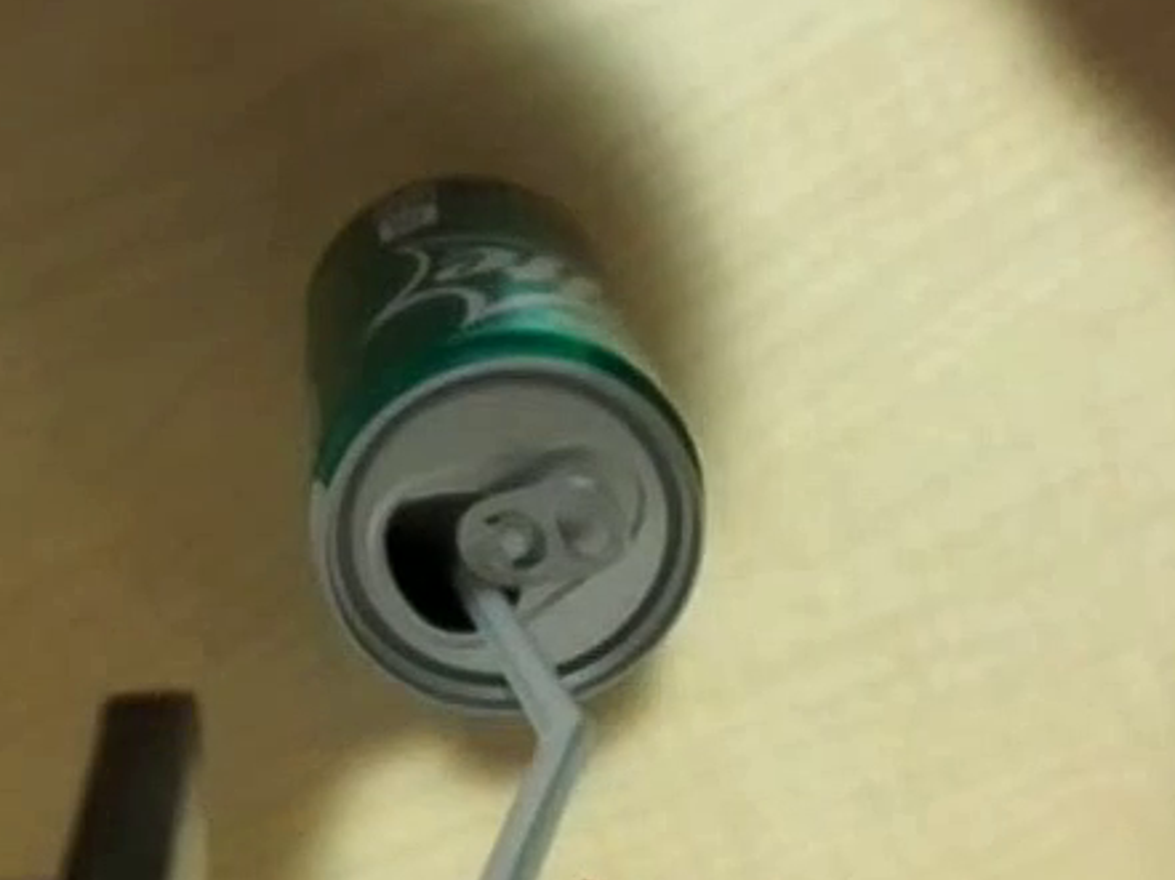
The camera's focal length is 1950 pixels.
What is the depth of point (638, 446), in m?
0.268
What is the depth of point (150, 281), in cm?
36.1
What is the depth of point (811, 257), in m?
0.363
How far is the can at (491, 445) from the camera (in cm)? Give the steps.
Physical span ~ 5.2 cm
Endpoints: (315, 451), (690, 440)
Span in pixels = sqrt((690 - 315)**2 + (451 - 440)**2) = 375 px
Distance = focal length * physical span / span in pixels = 1950 * 5.2 / 375 = 27.0 cm
